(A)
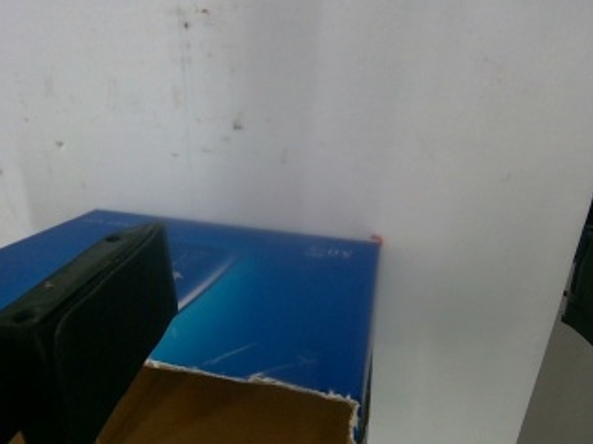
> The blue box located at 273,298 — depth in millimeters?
The blue box located at 273,298 sits about 230 mm away.
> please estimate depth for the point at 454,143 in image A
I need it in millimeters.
Looks like 272 mm.
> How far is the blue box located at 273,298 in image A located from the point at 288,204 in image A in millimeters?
Just about 104 mm.
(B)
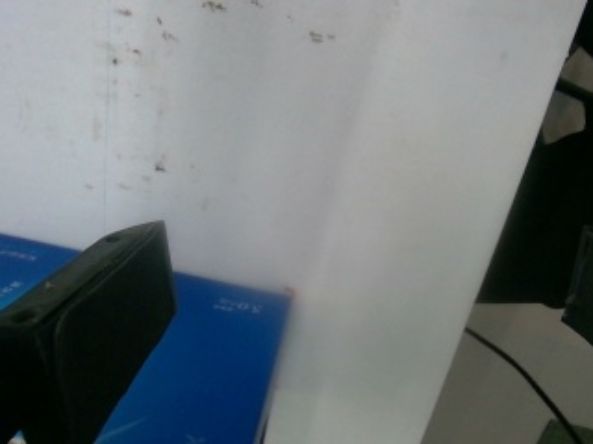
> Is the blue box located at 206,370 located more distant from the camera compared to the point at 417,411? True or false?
false
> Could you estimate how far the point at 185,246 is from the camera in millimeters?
The camera is 321 mm from the point at 185,246.
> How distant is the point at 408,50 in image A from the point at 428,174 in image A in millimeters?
Roughly 85 mm.
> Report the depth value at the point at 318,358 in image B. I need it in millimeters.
Its depth is about 343 mm.
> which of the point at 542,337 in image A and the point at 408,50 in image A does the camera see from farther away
The point at 542,337 in image A is the more distant one.
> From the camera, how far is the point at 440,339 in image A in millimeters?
328 mm from the camera.
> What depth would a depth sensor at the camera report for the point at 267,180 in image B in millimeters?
Somewhere near 297 mm.
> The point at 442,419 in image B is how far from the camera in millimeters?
Looks like 1183 mm.
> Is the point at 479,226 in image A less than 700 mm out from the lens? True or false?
true
